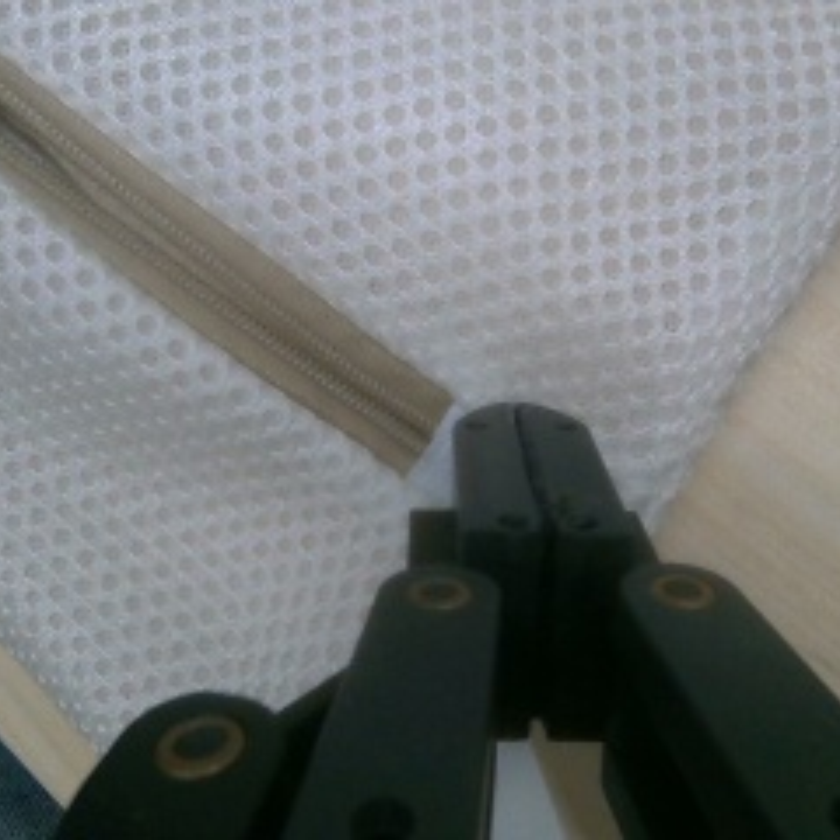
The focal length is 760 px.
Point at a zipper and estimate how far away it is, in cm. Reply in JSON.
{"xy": [194, 278], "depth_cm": 11.0}
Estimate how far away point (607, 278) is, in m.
0.10
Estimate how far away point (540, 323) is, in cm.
10.5
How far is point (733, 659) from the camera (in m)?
0.06
